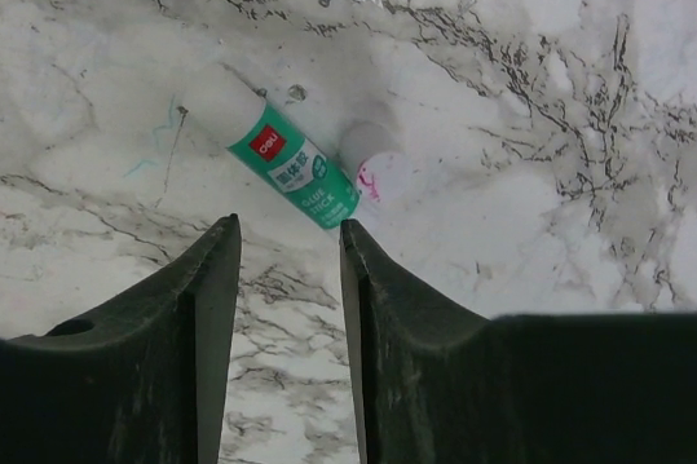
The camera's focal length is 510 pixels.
Q: How much more forward travel do the fingers need to be level with the teal label at <274, 149>, in centimeters?
A: 2.0 centimeters.
Q: What is the distance between the camera and the green glue stick at <237, 116>, in centimeters?
A: 14.7 centimeters.
Q: Left or right: which way must the jaws travel to line up with the green glue stick at <237, 116>?
A: Left.
